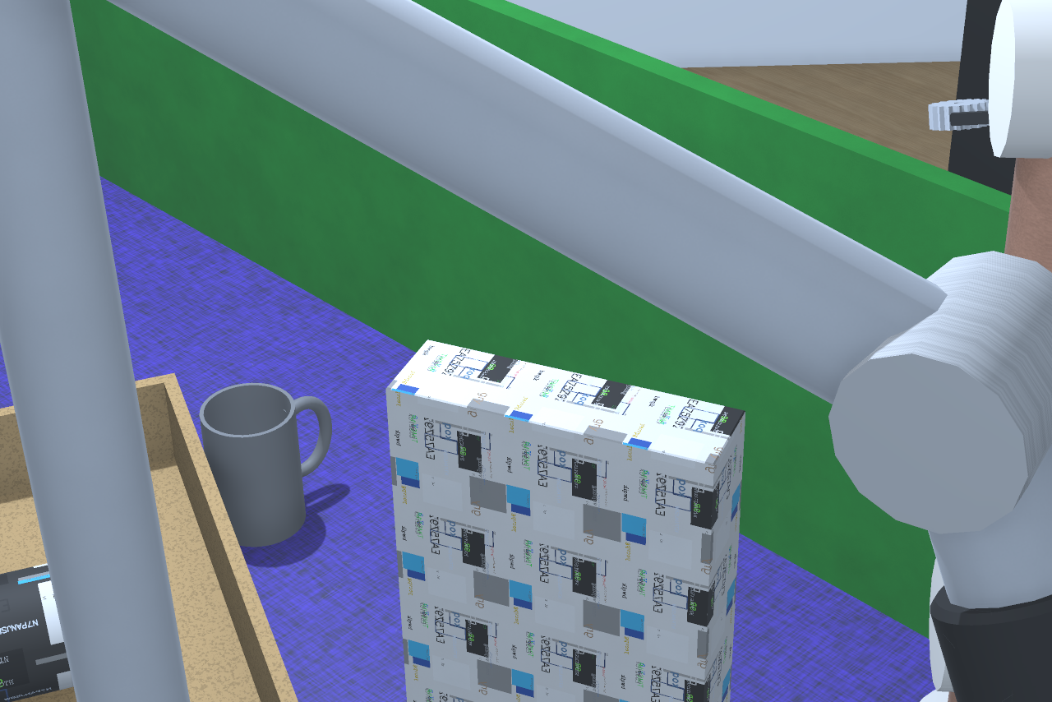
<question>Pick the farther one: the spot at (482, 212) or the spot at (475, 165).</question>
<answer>The spot at (482, 212).</answer>
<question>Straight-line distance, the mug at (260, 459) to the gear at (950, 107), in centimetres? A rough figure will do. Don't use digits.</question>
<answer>Fifty-seven centimetres.</answer>
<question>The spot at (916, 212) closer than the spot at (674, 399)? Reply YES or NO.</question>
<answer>NO.</answer>
